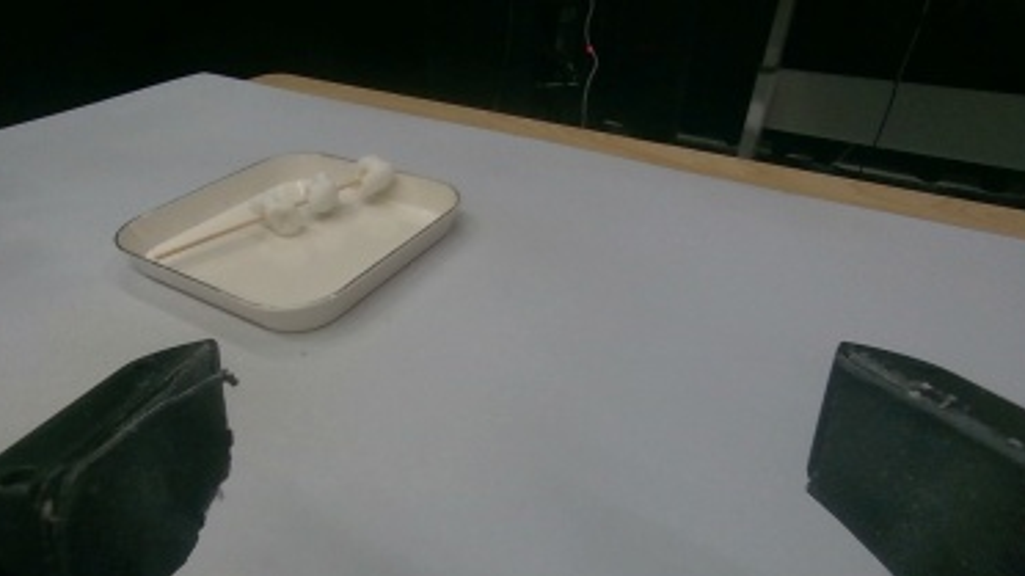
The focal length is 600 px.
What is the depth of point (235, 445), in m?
0.22
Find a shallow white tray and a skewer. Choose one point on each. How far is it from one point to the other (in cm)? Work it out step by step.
Shallow white tray: at (285, 282), depth ≈ 30.7 cm
Skewer: at (274, 205), depth ≈ 36.4 cm
Difference in the image plane ≈ 5.7 cm
Depth difference = 36.4 − 30.7 = 5.7 cm
Distance = √(difference in the image plane² + depth difference²) = √(5.7² + 5.7²) = 8.1 cm
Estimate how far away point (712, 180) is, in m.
0.40
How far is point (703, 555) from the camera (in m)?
0.18
